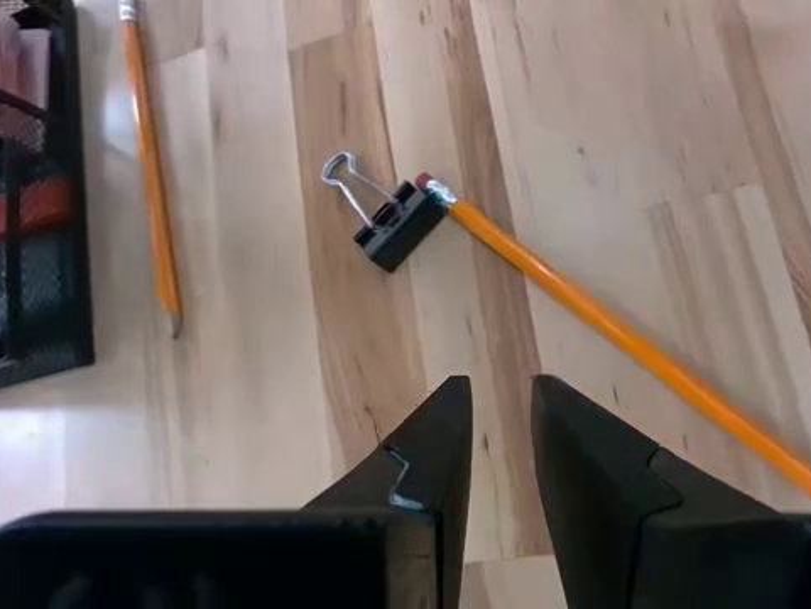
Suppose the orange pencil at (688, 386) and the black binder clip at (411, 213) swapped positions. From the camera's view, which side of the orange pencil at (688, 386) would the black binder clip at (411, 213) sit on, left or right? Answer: right
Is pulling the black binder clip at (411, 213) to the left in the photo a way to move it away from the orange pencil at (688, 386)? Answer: yes
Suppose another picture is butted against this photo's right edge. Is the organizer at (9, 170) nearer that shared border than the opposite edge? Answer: no
